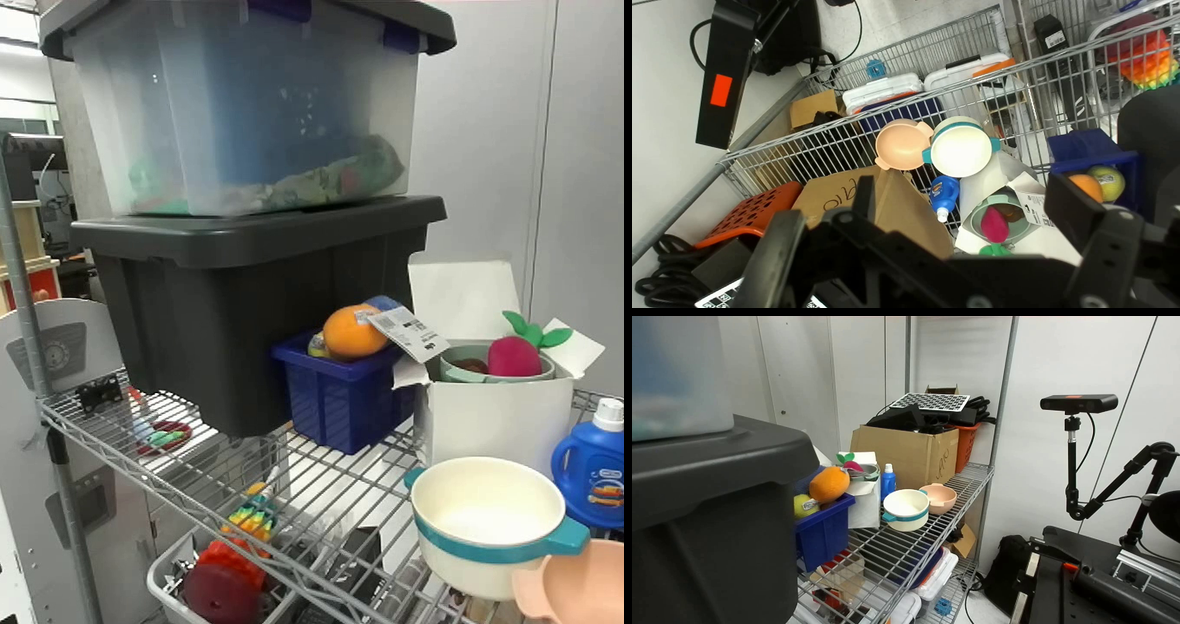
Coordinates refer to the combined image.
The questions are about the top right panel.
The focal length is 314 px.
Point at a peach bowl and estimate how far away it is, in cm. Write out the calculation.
Pixel: (902, 147)
Edge pixels: (875, 142), (929, 146)
Size in pixels = sqrt((929 - 875)**2 + (146 - 142)**2) = 54 px
Real size ~ 11.9 cm
Depth = focal length * real size / size in pixels = 314 * 11.9 / 54 = 69.2 cm
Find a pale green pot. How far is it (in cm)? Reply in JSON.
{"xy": [1019, 231], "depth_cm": 65.3}
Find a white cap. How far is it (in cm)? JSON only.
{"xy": [942, 215], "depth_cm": 68.7}
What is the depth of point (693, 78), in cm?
86.2
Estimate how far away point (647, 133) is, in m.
0.714
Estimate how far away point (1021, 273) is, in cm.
8.9
